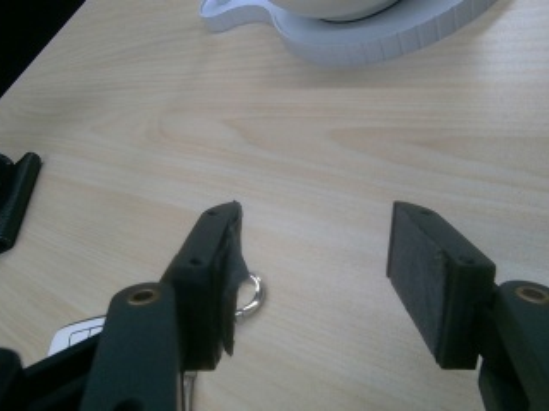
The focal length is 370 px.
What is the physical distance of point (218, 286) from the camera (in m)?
0.08

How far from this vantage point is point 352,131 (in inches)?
7.93

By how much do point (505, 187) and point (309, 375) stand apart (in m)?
0.11

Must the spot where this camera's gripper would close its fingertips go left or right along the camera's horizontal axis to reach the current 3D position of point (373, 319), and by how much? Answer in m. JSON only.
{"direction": "right", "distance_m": 0.028}

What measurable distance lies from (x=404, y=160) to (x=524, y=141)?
0.05 meters

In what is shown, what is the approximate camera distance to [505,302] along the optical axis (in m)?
0.07

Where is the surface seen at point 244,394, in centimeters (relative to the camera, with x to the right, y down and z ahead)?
(-1.2, 7.8, 15.4)

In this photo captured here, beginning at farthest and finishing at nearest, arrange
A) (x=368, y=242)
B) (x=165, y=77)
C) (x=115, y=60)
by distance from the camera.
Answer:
(x=115, y=60) → (x=165, y=77) → (x=368, y=242)

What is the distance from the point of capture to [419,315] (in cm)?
8.4

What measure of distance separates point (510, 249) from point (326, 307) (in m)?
0.07

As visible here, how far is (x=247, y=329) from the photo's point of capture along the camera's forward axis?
0.553 feet

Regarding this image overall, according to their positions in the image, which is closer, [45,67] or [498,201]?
[498,201]

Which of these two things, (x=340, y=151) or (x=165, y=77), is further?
(x=165, y=77)

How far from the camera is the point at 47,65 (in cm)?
50.0

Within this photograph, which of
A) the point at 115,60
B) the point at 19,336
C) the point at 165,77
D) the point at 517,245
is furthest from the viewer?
the point at 115,60

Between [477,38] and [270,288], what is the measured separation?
0.17 metres

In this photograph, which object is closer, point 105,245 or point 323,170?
point 323,170

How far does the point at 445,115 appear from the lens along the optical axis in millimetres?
179

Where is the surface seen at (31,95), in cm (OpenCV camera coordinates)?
(-30.3, -13.8, 46.9)

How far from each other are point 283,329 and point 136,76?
30.3cm

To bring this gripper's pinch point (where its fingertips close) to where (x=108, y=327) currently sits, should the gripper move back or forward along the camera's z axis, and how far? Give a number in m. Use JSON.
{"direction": "back", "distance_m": 0.052}

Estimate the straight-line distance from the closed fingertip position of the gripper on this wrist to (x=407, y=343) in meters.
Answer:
0.06

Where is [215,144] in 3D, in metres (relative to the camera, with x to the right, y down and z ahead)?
(-0.039, -0.041, 0.250)

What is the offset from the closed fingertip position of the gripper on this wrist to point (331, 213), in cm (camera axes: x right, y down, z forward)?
(1.7, -0.3, 6.8)

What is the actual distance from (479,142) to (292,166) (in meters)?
0.09

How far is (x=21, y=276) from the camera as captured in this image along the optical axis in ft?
0.90

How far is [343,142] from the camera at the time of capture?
199 millimetres
